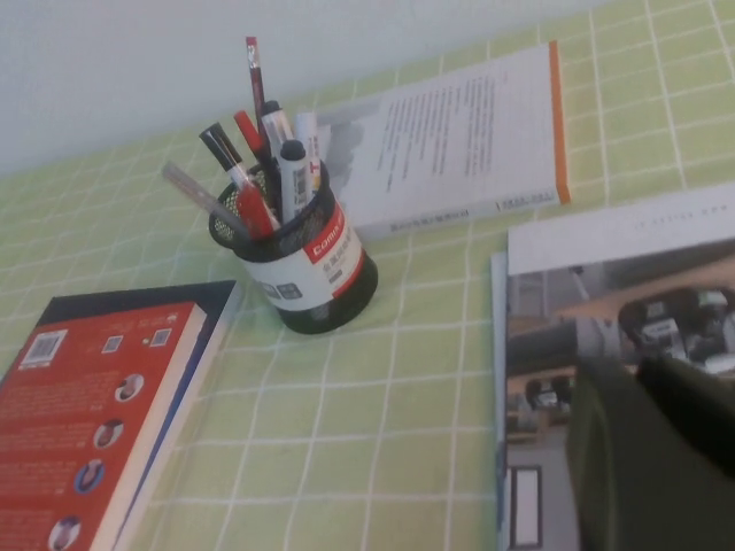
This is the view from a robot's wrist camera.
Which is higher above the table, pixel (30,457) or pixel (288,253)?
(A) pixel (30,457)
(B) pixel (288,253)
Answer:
(B)
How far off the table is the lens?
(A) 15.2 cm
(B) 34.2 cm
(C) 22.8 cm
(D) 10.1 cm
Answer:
(B)
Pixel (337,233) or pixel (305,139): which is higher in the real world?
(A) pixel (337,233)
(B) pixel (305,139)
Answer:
(B)
